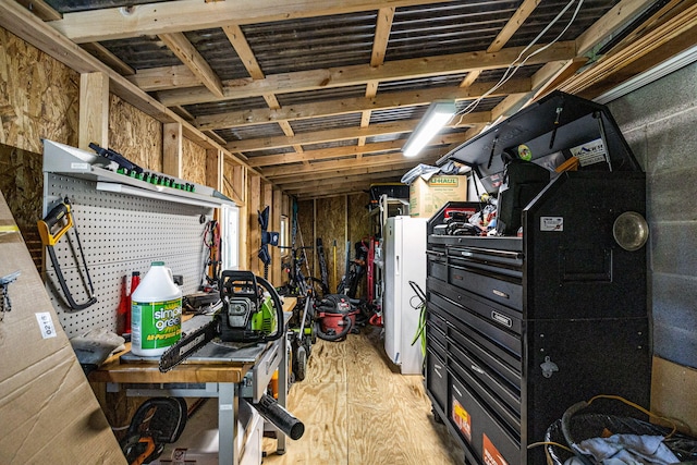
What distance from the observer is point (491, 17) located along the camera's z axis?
1695mm

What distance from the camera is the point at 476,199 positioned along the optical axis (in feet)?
10.6

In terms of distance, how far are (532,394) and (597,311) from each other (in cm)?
42

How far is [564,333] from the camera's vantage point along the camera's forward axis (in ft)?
4.25

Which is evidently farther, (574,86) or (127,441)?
(574,86)

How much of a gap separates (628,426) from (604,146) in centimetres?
112

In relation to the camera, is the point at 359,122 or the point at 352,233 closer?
the point at 359,122

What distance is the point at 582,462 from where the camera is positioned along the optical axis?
3.21ft

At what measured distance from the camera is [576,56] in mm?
1997

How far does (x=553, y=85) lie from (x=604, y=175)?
1.26m

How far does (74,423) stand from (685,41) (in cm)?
254

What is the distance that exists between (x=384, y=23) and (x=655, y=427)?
80.3 inches

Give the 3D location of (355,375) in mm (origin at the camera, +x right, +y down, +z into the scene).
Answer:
(74, 1482, 3373)

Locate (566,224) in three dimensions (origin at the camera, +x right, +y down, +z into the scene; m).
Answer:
(0.87, -0.03, 1.29)

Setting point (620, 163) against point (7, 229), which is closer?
point (7, 229)

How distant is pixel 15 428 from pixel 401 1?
1.92 m

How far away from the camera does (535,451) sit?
1.27 metres

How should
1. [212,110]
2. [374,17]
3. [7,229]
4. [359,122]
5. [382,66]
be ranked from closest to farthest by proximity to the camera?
[7,229]
[374,17]
[382,66]
[212,110]
[359,122]

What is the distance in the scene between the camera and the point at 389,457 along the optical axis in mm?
2104

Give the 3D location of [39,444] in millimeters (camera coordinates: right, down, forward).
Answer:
(-868, 597, 913)

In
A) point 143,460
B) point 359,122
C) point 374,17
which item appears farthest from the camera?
point 359,122

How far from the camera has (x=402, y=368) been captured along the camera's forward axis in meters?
3.40

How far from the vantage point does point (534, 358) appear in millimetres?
1280
